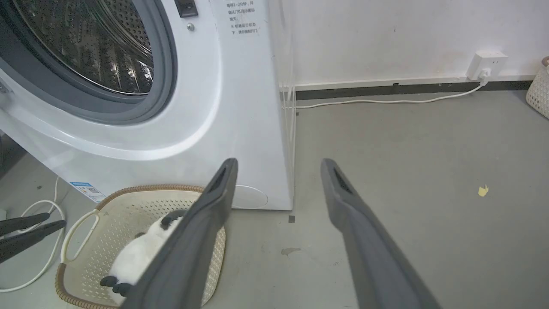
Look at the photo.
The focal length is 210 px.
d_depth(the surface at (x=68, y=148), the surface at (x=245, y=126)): 8.8 cm.
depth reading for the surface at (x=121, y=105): 41.6 cm.
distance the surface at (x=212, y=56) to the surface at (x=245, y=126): 11.5 cm.
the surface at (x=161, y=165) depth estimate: 45.6 cm.
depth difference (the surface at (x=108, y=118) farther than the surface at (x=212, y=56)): 10.6 cm.
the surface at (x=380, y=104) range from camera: 85.9 cm.
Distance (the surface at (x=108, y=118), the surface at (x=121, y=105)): 3.6 cm.
